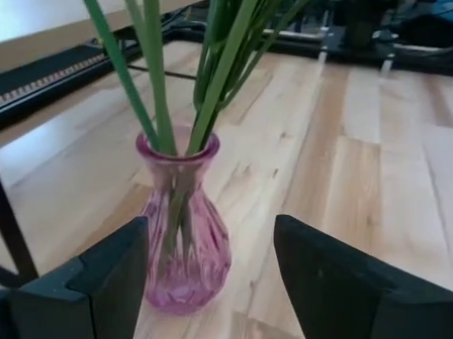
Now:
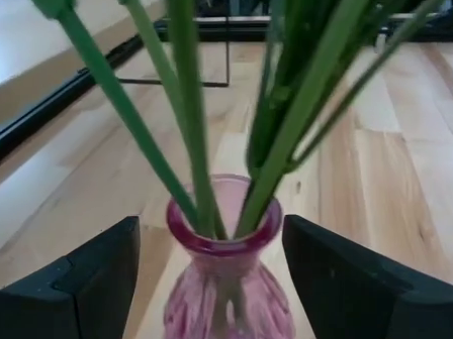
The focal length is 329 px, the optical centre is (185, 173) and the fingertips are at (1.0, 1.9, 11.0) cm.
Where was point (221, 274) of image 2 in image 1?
[174, 188]
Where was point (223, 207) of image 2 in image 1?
[177, 135]
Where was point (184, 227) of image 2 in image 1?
[148, 148]
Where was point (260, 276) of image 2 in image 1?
[204, 198]
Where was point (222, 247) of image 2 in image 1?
[173, 158]
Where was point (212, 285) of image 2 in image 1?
[167, 195]
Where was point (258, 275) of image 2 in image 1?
[202, 196]
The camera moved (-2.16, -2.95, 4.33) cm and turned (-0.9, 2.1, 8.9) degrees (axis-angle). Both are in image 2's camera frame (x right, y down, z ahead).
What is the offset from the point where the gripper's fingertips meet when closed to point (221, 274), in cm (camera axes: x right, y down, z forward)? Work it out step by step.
Same point in image 1: (174, 188)
Lens distortion: small
Corrected for the turn = (174, 188) rotated by (0.9, -2.1, -8.9) degrees = (164, 185)
Disparity in y = 185 - 274 = -89 px
Pixels from centre = 185 - 173 = 12 px
Depth = (focal length × move down - pixels from centre × move ahead) / disparity = (329 × (-2.95) - 12 × 4.33) / (-89) = (-970.55 - 51.96) / (-89) = -1022.51 / (-89) = 11.5 cm
Right of the camera = (x - centre x) × depth / focal length = (221 - 185) × 11.5 / 329 = 1.3 cm
Down from the camera = (y - centre y) × depth / focal length = (274 - 173) × 11.5 / 329 = 3.5 cm
From the fingertips = (right, down, depth) - fingertips = (1.3, 3.5, 11.5) - (1.0, 1.9, 11.0) = (0.3, 1.6, 0.5) cm
Is that point where the fingertips would close? maybe
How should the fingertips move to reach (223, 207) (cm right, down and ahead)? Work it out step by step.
Same point in image 1: (177, 135)
Lens distortion: small
Corrected for the turn = (177, 135) rotated by (0.9, -2.1, -8.9) degrees = (159, 132)
Disparity in y = 132 - 207 = -75 px
Pixels from centre = 132 - 173 = -41 px
Depth = (focal length × move down - pixels from centre × move ahead) / disparity = (329 × (-2.95) - (-41) × 4.33) / (-75) = (-970.55 - (-177.53)) / (-75) = -793.02 / (-75) = 10.6 cm
Right of the camera = (x - centre x) × depth / focal length = (223 - 185) × 10.6 / 329 = 1.2 cm
Down from the camera = (y - centre y) × depth / focal length = (207 - 173) × 10.6 / 329 = 1.1 cm
From the fingertips = (right, down, depth) - fingertips = (1.2, 1.1, 10.6) - (1.0, 1.9, 11.0) = (0.2, -0.8, -0.4) cm
Is that point where the fingertips would close? yes
